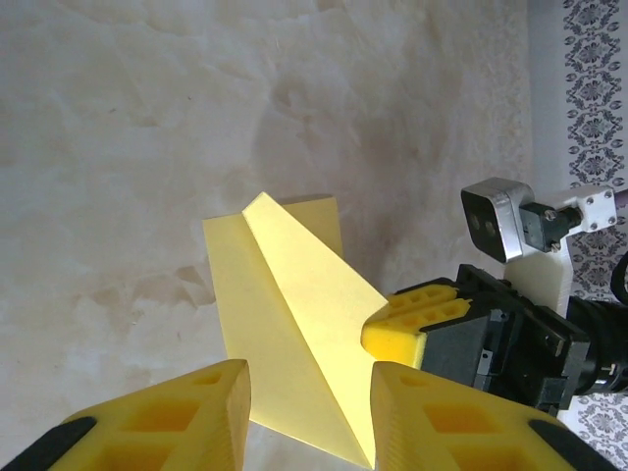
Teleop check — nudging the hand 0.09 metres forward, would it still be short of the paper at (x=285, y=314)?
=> yes
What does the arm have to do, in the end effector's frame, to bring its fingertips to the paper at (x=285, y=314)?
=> It's 0.014 metres left, 0.064 metres down and 0.110 metres forward in the gripper's frame.
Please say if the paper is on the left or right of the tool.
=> The paper? left.
